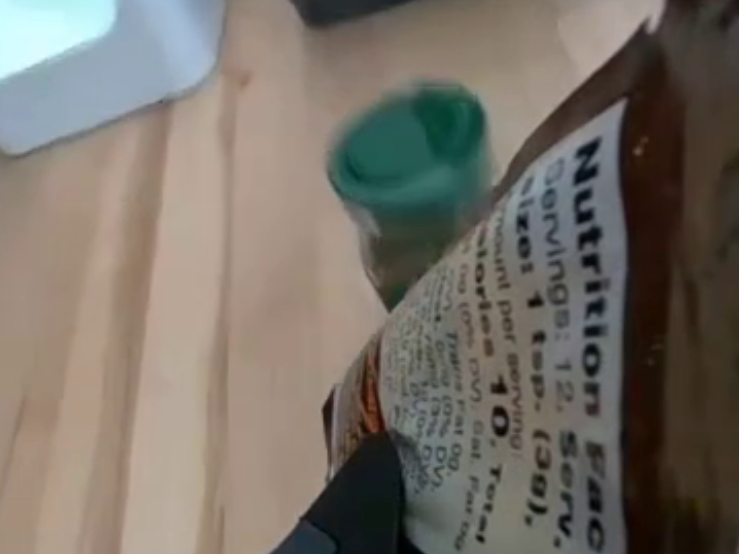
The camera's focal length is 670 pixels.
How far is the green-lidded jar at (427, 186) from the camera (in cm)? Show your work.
Physical size ≈ 3.7 cm
Endpoints: (353, 216), (491, 161)
Size in the image = √((491 - 353)² + (216 - 161)²) = 149 px
Distance = focal length × physical size / size in the image = 670 × 3.7 / 149 = 16.6 cm
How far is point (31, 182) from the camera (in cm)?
45.3
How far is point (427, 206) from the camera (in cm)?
16.7
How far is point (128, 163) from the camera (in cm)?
42.1
